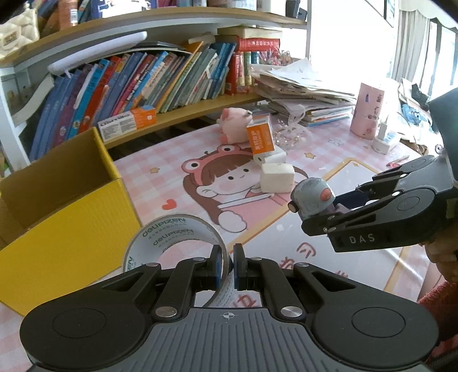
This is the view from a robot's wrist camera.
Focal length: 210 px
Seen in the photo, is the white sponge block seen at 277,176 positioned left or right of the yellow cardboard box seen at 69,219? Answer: Right.
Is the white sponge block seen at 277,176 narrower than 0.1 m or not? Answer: Yes.
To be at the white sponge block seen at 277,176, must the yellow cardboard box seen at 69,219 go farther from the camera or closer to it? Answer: Farther.
